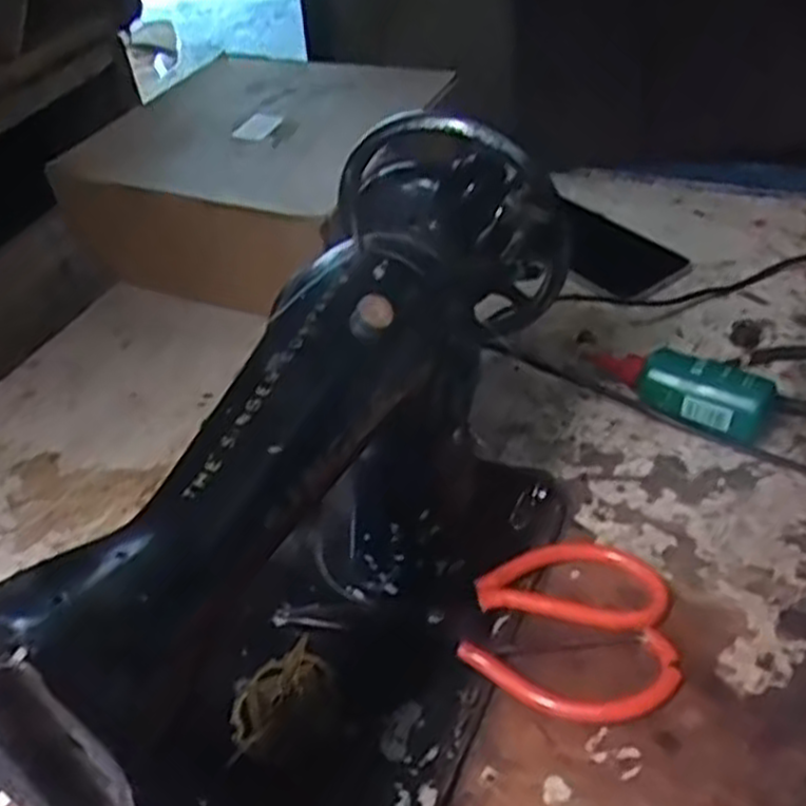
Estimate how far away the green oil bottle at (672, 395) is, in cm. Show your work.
Opposite edges: (586, 356), (766, 422)
Real span: about 12.1 cm
Span in the image = sqrt((766 - 586)^2 + (422 - 356)^2) = 192 px
Focal length: about 840 px
Depth = focal length * real span / span in the image = 840 * 12.1 / 192 = 52.9 cm
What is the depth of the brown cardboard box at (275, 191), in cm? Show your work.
Opposite edges: (49, 181), (454, 73)
Real span: about 35.2 cm
Span in the image = sqrt((454 - 49)^2 + (181 - 73)^2) = 419 px
Depth = focal length * real span / span in the image = 840 * 35.2 / 419 = 70.6 cm
